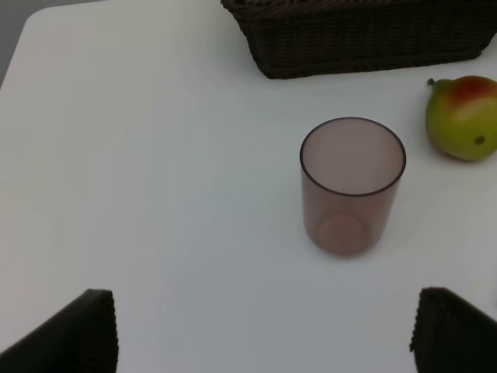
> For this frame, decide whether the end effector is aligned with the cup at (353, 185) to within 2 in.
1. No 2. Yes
1
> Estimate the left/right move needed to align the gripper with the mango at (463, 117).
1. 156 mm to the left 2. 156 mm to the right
2
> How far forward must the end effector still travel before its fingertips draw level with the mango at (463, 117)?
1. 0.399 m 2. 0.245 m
2
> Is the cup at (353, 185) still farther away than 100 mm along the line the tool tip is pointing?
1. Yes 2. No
1
